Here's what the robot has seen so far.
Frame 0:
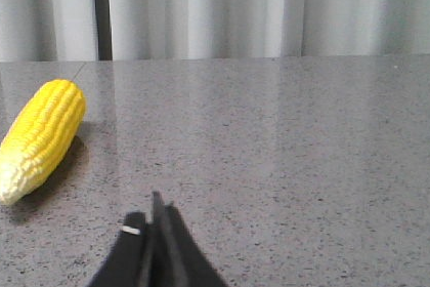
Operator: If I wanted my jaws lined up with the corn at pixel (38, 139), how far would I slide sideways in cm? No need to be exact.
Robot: left by 8
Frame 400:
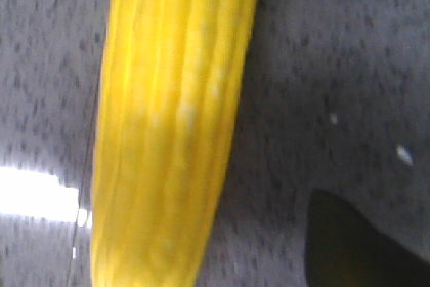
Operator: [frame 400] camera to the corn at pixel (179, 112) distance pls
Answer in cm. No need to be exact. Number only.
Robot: 16
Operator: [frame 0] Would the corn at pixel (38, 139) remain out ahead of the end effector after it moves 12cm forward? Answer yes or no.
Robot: Yes.
